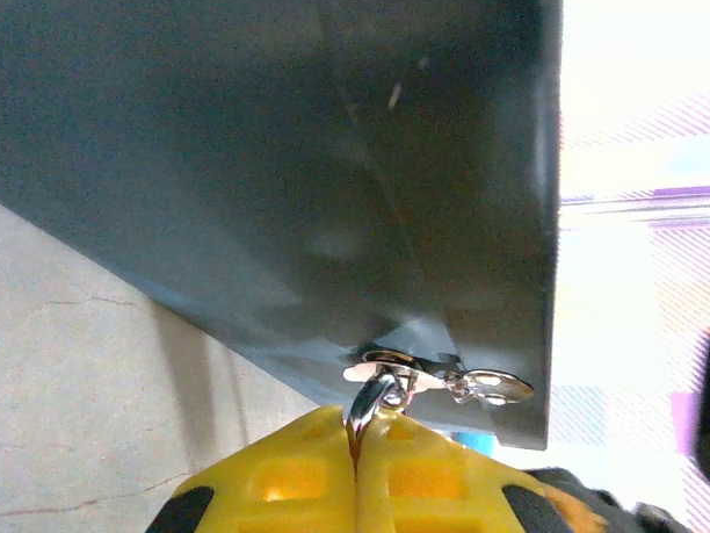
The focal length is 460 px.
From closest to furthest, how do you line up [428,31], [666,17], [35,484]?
[428,31], [35,484], [666,17]

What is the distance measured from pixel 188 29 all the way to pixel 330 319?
60 mm

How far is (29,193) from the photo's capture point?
0.203 ft

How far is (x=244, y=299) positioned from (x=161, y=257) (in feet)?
0.056

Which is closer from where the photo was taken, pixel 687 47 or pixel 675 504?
pixel 687 47

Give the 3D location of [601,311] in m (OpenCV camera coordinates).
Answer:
(0.405, 0.074, 0.748)

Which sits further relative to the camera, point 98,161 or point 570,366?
point 570,366

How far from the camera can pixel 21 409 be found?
67mm

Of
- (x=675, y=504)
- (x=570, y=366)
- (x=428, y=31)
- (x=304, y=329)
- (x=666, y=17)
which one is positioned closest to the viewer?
(x=428, y=31)

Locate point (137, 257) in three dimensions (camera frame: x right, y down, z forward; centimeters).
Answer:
(-3.7, -0.2, 7.6)

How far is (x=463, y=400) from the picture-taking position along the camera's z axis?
126 mm

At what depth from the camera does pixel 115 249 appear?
2.92 inches

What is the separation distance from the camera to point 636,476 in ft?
2.104

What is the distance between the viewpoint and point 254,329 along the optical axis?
0.325ft

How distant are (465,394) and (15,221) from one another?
0.102 meters

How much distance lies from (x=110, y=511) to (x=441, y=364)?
0.070 metres

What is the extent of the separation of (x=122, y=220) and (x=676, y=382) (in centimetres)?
81.0

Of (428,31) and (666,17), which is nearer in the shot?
(428,31)

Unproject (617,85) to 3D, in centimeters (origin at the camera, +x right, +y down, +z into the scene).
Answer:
(32.1, -22.2, 55.4)

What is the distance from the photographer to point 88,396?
77 mm

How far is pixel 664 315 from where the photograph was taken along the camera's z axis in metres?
0.712

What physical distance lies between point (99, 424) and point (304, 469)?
1.51 inches

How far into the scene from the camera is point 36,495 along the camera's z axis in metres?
0.069
